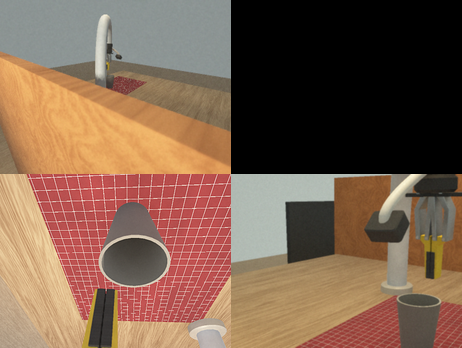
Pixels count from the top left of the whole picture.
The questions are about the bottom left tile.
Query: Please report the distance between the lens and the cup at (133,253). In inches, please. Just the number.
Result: 8.7
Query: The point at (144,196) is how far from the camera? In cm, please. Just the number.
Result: 21.2
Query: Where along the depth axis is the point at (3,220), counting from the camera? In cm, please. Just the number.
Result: 24.9
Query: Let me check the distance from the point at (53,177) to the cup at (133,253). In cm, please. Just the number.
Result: 14.0
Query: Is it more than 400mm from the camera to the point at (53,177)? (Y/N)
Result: N
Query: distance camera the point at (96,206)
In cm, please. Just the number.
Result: 22.5
